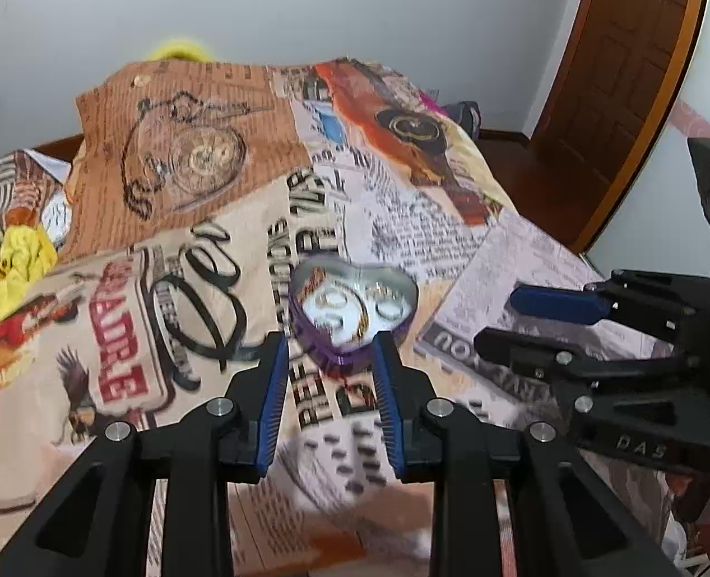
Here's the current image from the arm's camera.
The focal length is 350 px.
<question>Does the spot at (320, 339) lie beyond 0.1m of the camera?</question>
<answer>yes</answer>
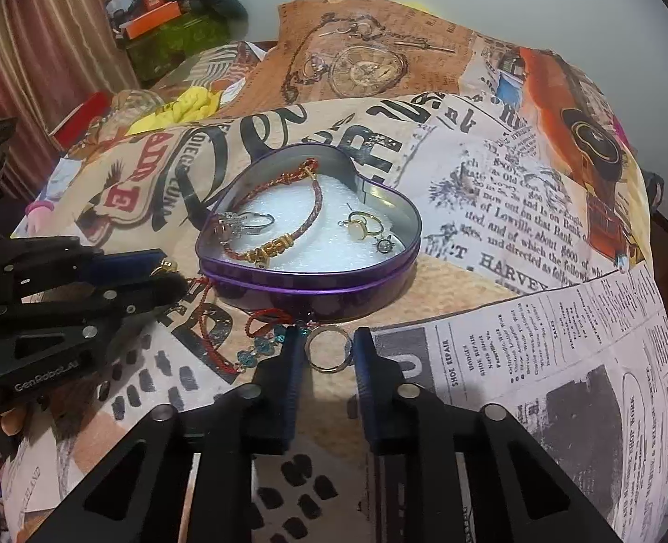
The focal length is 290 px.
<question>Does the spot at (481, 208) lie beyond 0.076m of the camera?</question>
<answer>yes</answer>
